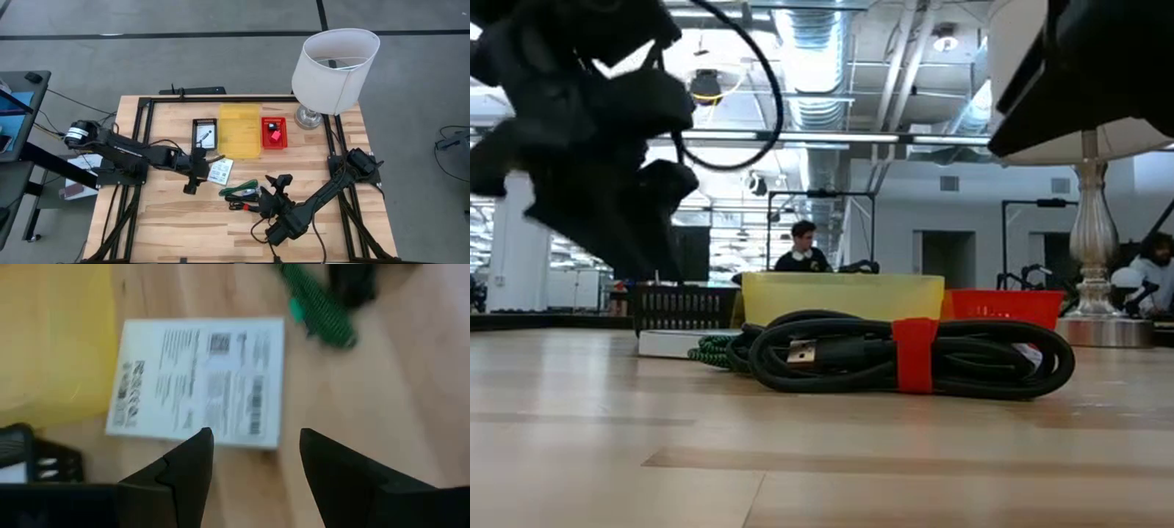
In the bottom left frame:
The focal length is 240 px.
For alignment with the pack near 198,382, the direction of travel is left.
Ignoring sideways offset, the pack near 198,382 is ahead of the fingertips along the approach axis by 5.1 cm.
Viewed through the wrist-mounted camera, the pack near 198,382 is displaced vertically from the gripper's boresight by 1.3 cm up.
